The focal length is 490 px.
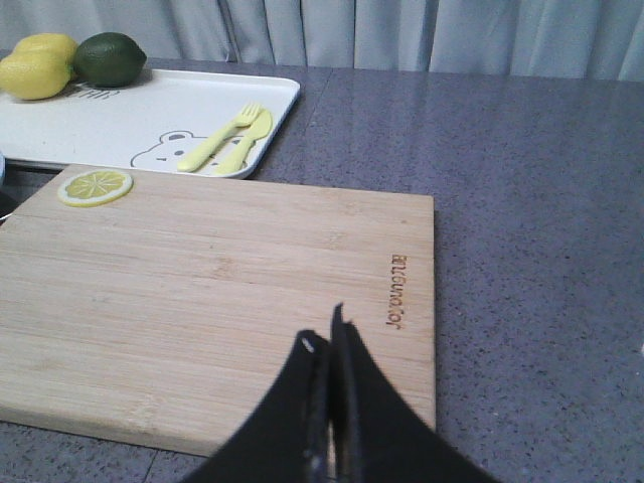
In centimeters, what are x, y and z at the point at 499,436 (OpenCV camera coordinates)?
(9.2, 10.5, 25.5)

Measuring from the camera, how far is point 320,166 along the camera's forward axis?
0.487m

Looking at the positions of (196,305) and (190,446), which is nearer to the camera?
(190,446)

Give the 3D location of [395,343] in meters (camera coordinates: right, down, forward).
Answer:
(0.044, 0.065, 0.283)

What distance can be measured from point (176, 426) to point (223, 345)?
5.2 cm

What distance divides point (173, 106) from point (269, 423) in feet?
1.908

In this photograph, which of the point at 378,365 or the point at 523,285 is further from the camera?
the point at 523,285

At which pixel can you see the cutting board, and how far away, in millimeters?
[202, 283], 325 millimeters

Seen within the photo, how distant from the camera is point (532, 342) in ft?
0.999

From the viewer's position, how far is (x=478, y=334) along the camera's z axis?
1.016ft

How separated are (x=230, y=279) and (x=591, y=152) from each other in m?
0.399

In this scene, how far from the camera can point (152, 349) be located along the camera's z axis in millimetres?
282

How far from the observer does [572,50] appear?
663 mm

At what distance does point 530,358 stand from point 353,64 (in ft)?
1.777

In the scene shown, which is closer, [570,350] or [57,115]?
[570,350]

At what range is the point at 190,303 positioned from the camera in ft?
1.019

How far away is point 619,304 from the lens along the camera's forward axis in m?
0.332

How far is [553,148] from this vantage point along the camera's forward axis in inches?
20.47

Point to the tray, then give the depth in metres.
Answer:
(132, 125), 0.555 metres
